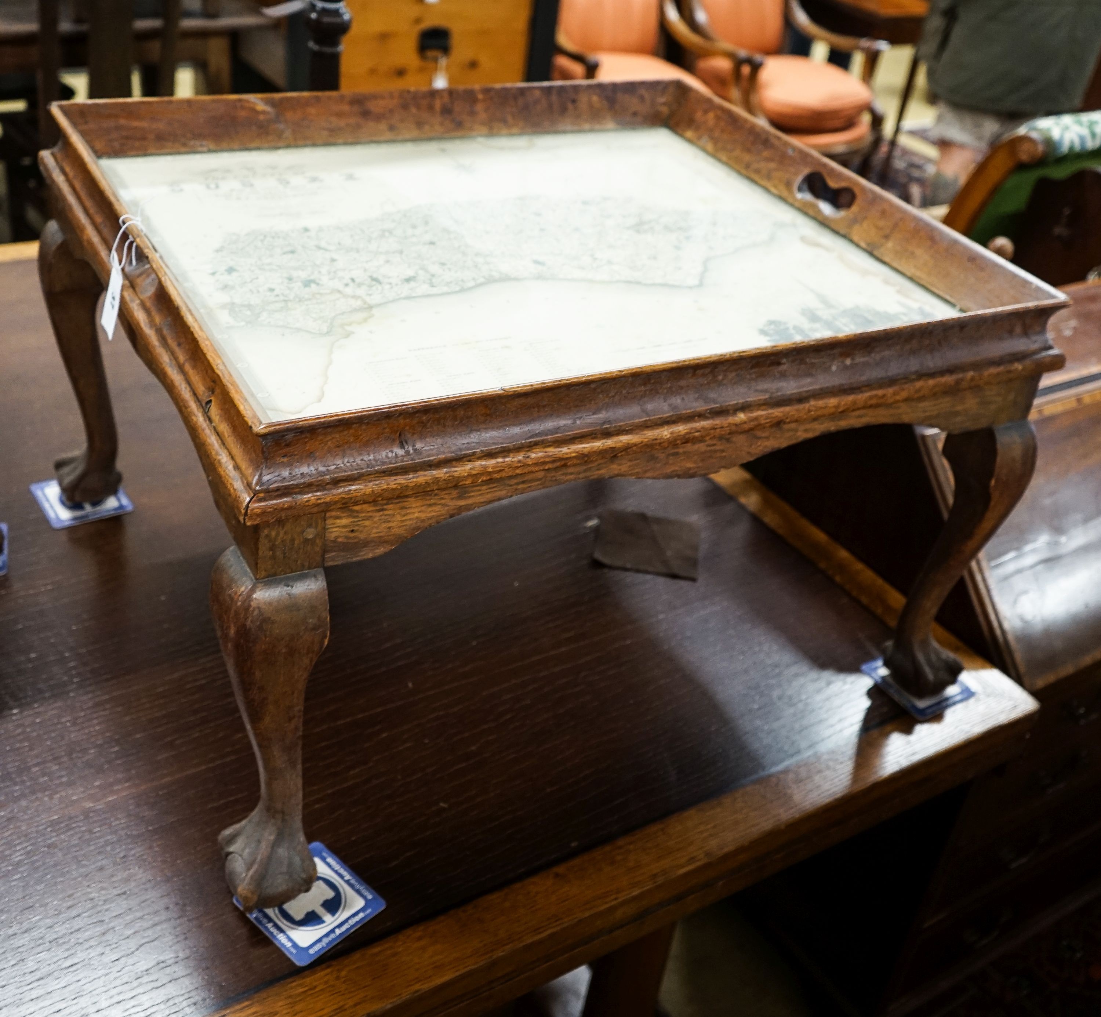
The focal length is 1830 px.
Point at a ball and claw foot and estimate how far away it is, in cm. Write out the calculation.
Pixel: (266, 860)
Endpoints: (246, 819), (287, 900)
Size in pixels = sqrt((287 - 246)^2 + (900 - 819)^2) = 91 px
True size ≈ 6.4 cm
Depth = focal length * true size / size in pixels = 1830 * 6.4 / 91 = 128.7 cm
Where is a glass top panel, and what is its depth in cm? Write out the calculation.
Pixel: (491, 260)
Endpoints: (161, 253), (954, 313)
Size in pixels = sqrt((954 - 161)^2 + (313 - 253)^2) = 795 px
True size ≈ 60.7 cm
Depth = focal length * true size / size in pixels = 1830 * 60.7 / 795 = 139.7 cm
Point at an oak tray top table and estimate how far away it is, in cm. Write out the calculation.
Pixel: (502, 337)
Endpoints: (63, 345), (1057, 306)
Size in pixels = sqrt((1057 - 63)^2 + (345 - 306)^2) = 995 px
True size ≈ 74.0 cm
Depth = focal length * true size / size in pixels = 1830 * 74.0 / 995 = 136.1 cm
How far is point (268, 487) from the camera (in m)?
1.115
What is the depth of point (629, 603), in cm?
171.4
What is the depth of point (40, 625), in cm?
155.4
